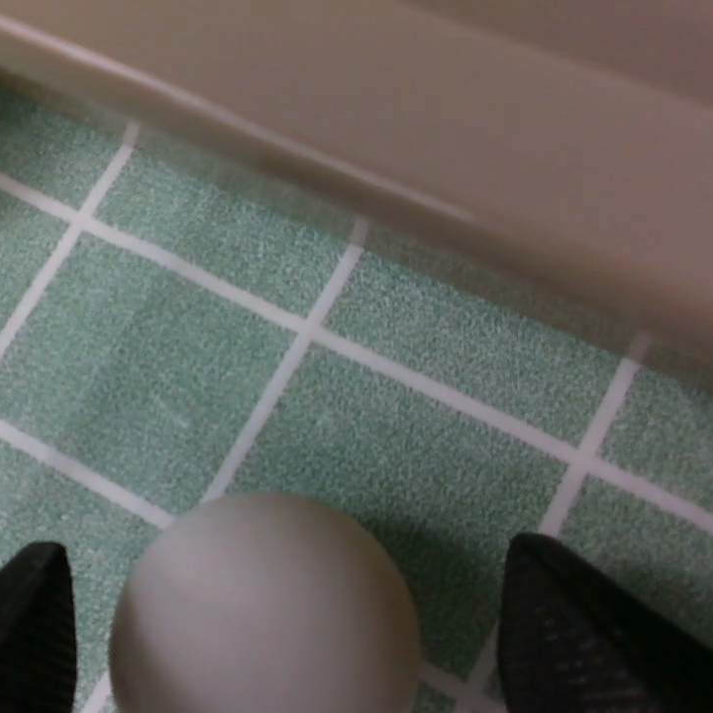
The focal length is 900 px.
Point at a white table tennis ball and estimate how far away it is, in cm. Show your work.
Position in the image: (267, 627)
Edges: (119, 603), (412, 603)
Span in the image = 412 - 119 = 293 px
True span ≈ 3.7 cm
Distance = focal length · true span / span in the image = 900 · 3.7 / 293 = 11.4 cm
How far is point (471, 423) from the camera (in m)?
0.145
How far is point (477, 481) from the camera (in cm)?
14.2
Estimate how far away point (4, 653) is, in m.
0.094
